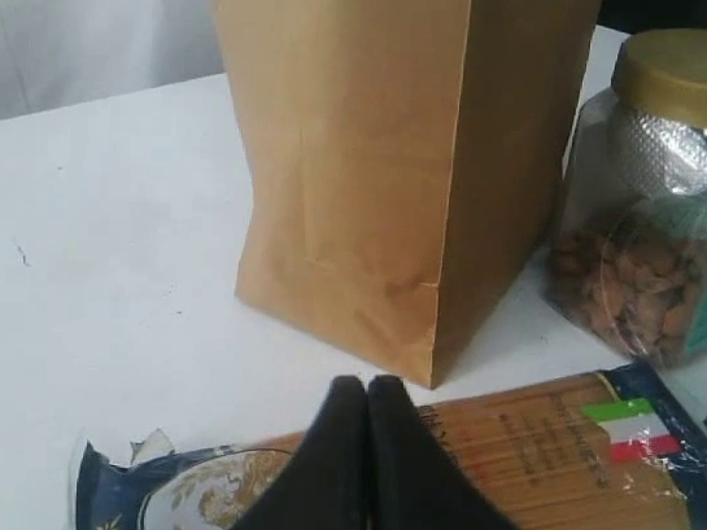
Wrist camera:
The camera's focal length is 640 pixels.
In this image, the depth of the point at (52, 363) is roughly 367 mm.
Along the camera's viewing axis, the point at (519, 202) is 367 mm out.
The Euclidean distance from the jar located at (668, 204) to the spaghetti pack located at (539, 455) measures 138 mm.
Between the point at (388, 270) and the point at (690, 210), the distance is 148 mm.
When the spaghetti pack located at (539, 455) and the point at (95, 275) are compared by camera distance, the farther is the point at (95, 275).
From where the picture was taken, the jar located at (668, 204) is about 314 mm away.
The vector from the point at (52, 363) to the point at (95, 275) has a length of 86 mm.
